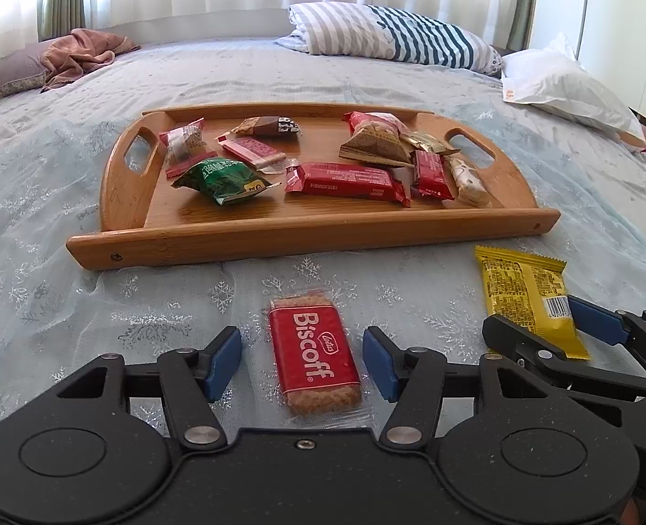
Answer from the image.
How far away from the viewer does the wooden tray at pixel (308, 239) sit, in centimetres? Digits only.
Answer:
20.3
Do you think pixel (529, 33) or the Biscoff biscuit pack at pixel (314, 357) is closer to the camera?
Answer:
Biscoff biscuit pack at pixel (314, 357)
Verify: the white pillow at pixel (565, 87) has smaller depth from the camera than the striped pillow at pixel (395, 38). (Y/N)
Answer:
Y.
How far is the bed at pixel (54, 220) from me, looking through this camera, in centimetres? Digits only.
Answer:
20.4
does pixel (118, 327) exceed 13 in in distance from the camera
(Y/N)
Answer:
N.
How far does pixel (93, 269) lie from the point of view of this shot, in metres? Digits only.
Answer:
0.174
